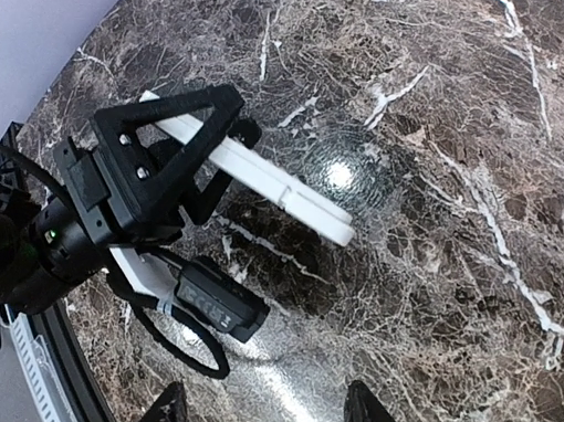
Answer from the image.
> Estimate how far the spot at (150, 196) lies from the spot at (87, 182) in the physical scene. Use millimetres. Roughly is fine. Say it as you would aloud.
thirty-six millimetres
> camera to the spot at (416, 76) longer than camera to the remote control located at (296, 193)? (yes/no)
yes
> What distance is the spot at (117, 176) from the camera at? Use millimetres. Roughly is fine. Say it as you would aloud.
one hundred seventy-two millimetres
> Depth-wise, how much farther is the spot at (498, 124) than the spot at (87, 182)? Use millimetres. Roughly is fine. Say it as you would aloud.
fifty-seven millimetres
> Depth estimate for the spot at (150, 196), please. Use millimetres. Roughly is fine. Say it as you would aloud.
one hundred seventy-three millimetres
